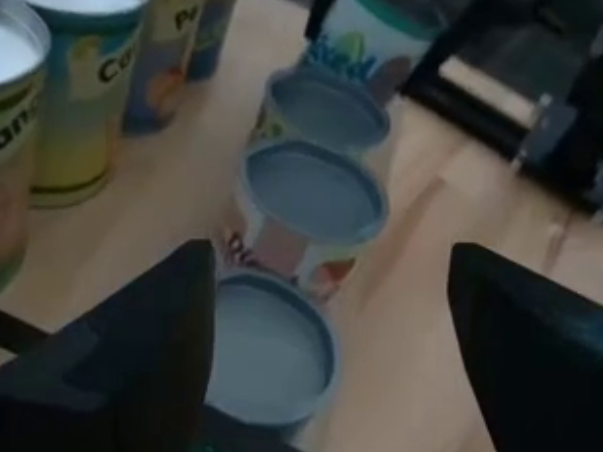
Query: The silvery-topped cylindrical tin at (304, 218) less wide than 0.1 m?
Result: Yes.
